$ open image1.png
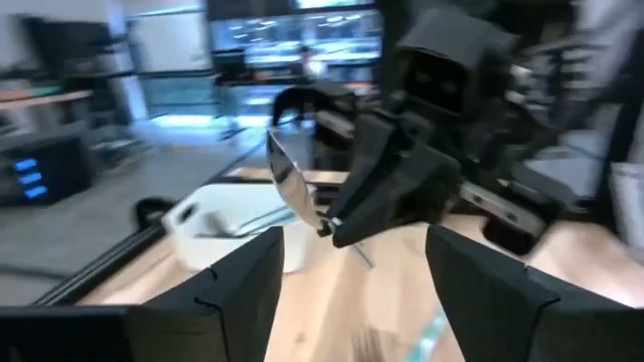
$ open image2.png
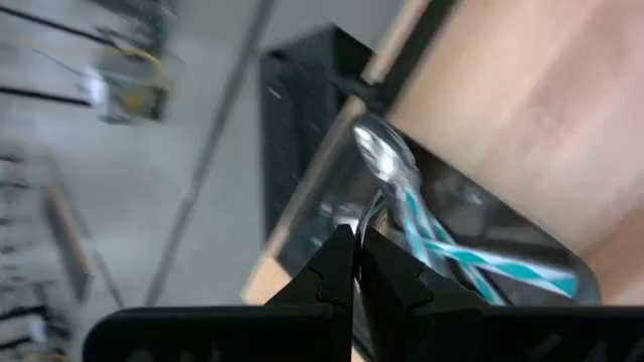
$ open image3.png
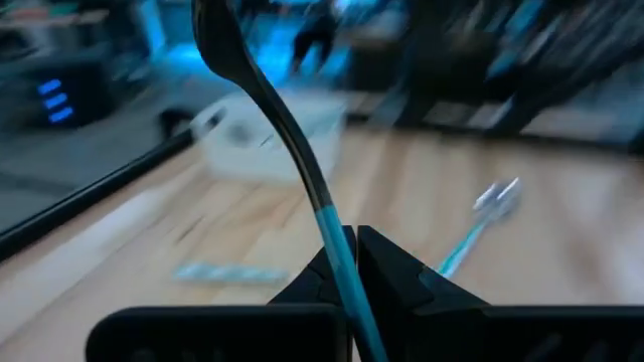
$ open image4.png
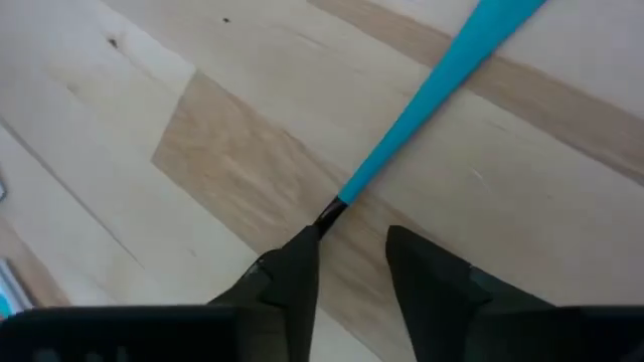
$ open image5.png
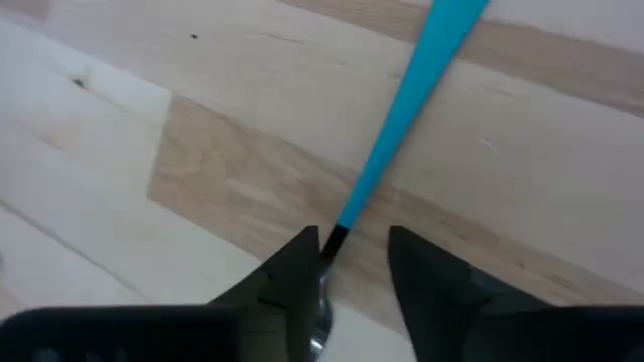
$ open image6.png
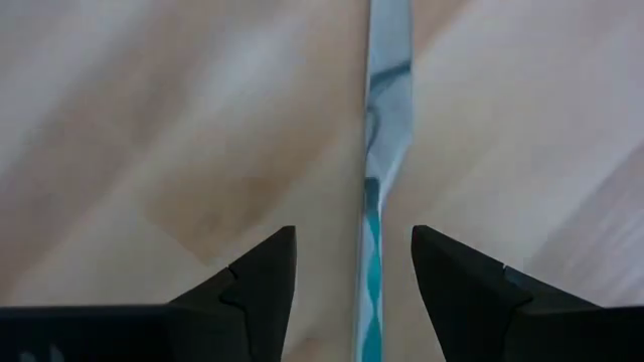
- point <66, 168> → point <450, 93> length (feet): 0.5
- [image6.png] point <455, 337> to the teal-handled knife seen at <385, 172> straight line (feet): 0.2
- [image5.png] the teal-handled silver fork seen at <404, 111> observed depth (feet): 0.3
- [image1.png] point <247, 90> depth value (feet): 14.4
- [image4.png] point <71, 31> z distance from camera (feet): 0.5
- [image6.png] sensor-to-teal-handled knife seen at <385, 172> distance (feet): 0.4
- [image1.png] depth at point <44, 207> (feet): 8.8
